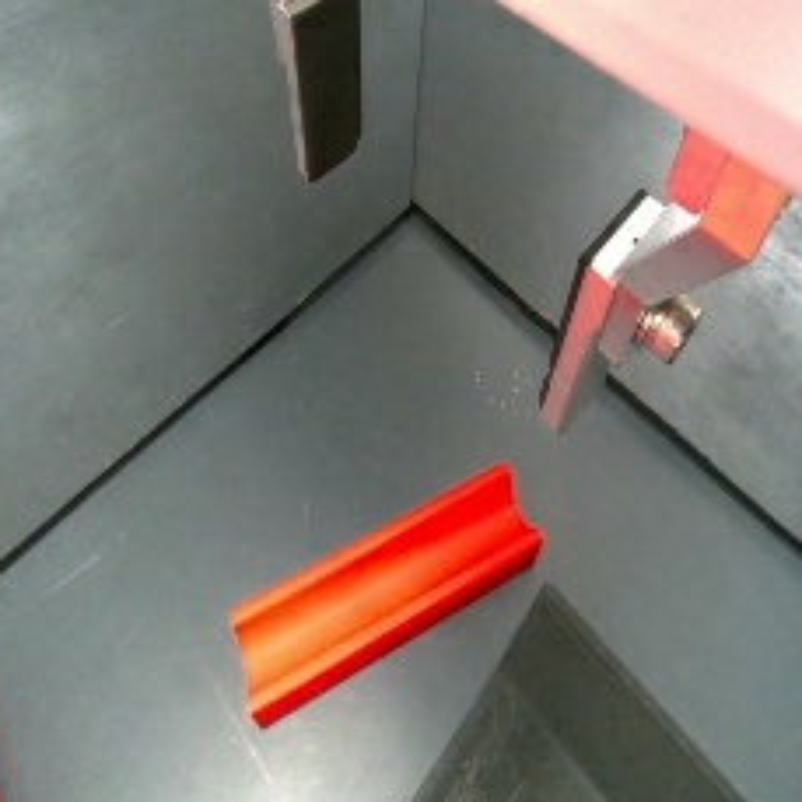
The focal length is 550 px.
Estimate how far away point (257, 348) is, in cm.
36.0
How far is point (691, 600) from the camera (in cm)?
28.3
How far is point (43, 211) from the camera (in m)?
0.288
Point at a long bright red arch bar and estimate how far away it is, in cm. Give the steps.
Position in the image: (351, 607)
Opposite edges: (246, 670), (517, 508)
Apparent size = sqrt((517 - 246)^2 + (670 - 508)^2) = 316 px
Physical size: about 14.8 cm
Distance from the camera = focal length * physical size / apparent size = 550 * 14.8 / 316 = 25.8 cm
